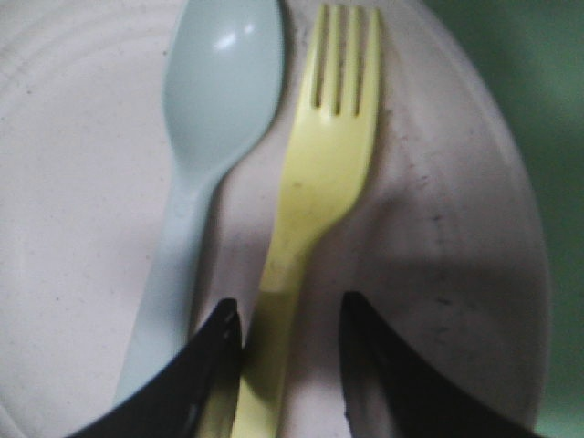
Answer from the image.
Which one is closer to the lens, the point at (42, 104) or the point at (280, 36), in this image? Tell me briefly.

The point at (280, 36) is in front.

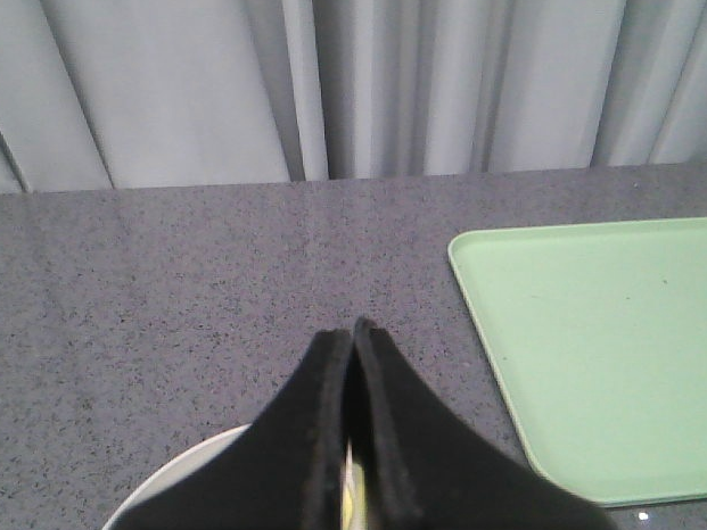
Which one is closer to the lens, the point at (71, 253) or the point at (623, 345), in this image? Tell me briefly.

The point at (623, 345) is in front.

